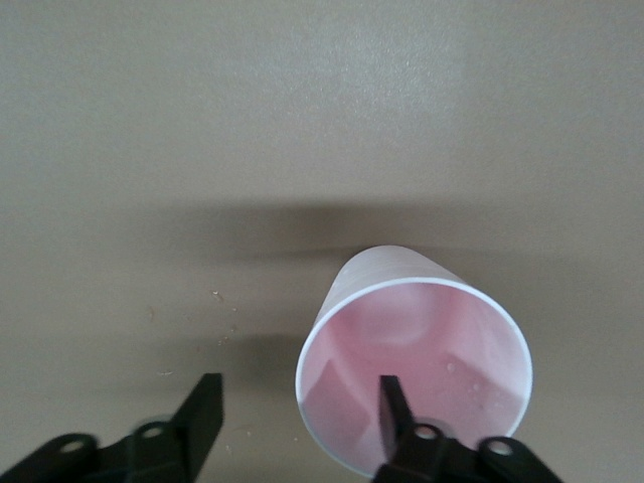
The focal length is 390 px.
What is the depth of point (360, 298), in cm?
20.7
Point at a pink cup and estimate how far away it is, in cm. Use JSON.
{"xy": [423, 332], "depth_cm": 20.6}
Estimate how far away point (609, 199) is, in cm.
19.2
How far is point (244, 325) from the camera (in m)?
0.215
